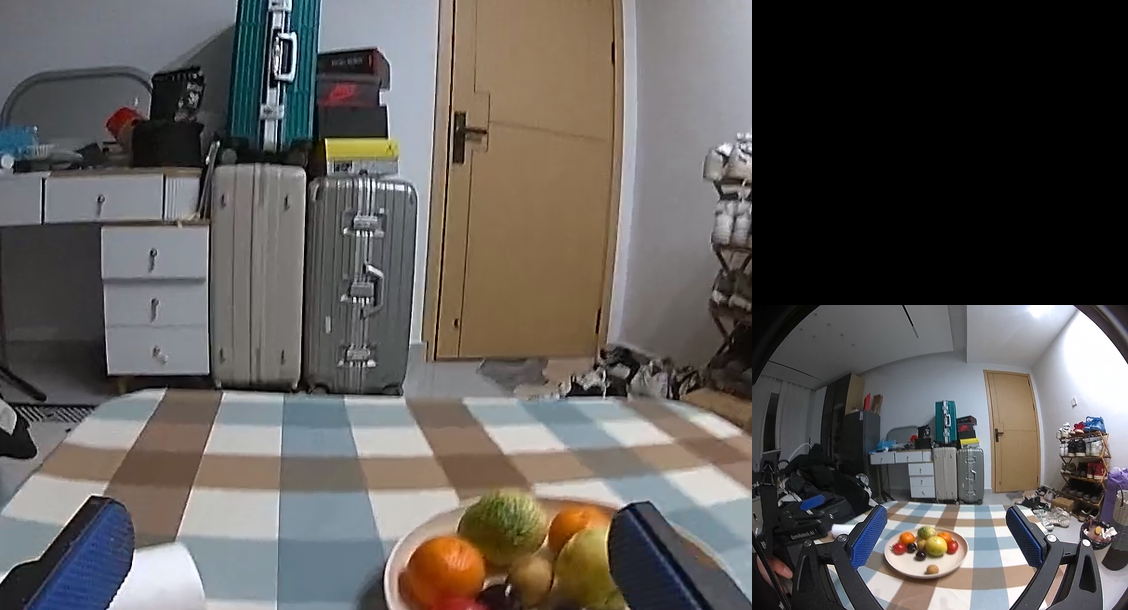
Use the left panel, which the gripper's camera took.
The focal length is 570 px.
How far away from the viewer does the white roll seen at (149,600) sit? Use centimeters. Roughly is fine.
25 cm

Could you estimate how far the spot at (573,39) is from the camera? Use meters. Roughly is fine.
2.73 m

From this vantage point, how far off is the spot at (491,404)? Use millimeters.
705 mm

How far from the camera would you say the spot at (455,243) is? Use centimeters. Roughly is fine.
278 cm

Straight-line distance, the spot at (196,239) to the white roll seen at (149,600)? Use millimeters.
1815 mm

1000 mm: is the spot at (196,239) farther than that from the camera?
yes

